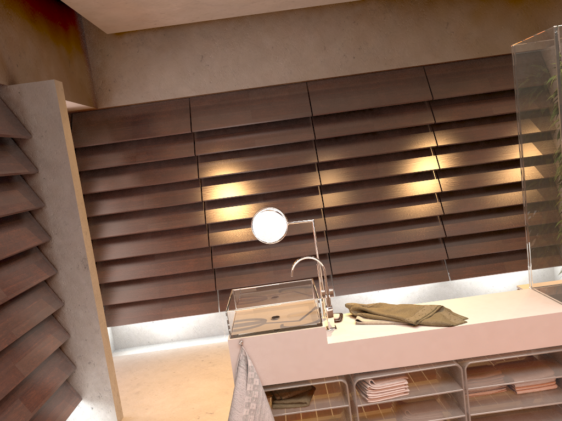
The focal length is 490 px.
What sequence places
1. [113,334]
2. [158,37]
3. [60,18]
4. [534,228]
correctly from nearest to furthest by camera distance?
[534,228] < [60,18] < [158,37] < [113,334]

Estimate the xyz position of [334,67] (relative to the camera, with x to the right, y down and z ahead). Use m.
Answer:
(0.43, -1.16, 3.96)

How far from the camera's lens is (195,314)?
4.10 meters

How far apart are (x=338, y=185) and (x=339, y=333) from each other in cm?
203

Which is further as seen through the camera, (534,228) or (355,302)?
(355,302)

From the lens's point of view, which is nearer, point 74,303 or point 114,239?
point 74,303

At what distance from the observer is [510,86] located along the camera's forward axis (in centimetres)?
393

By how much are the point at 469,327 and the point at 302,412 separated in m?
0.82

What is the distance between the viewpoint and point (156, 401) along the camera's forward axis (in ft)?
10.1

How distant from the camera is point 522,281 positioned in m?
4.30

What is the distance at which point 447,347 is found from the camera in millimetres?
2121

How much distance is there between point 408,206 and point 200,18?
7.26ft

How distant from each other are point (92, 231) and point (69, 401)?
164 cm

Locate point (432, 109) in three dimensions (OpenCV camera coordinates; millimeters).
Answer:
(1244, -830, 3991)

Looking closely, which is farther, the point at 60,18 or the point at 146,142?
the point at 146,142

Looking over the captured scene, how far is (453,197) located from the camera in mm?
4085

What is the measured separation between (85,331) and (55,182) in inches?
33.8

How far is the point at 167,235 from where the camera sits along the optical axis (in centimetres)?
408

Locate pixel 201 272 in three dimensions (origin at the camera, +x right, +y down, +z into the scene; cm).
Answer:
(-68, 53, 414)

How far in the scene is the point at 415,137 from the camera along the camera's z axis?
4002 millimetres

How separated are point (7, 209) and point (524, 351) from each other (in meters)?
2.48

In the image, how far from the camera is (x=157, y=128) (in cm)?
394

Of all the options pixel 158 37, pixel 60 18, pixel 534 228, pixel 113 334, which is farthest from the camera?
pixel 113 334
